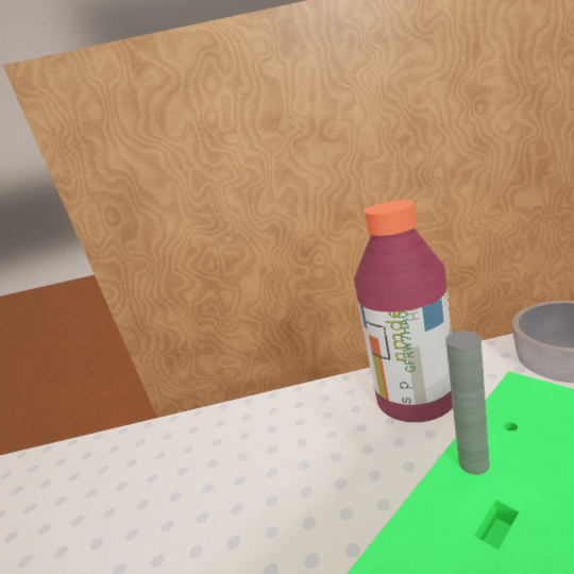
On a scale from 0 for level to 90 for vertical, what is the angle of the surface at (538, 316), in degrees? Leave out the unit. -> 86
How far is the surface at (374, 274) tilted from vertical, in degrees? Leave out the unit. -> 30
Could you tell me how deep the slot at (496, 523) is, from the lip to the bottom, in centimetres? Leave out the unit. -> 0.9
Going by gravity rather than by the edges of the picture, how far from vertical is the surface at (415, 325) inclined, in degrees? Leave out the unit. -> 0
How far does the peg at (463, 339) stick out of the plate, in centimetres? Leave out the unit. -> 5.7
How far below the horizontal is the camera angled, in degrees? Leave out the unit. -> 20
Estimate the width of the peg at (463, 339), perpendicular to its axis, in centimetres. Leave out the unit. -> 1.2
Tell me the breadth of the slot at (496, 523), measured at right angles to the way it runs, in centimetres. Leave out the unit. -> 0.8
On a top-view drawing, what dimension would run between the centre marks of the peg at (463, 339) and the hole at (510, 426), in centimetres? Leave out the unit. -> 2.6
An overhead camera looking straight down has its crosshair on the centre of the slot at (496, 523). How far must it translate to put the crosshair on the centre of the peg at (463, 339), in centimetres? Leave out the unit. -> 2.6
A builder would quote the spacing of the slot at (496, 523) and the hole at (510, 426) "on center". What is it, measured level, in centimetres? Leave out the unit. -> 4.8
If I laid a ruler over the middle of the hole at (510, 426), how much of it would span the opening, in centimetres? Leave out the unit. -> 0.6
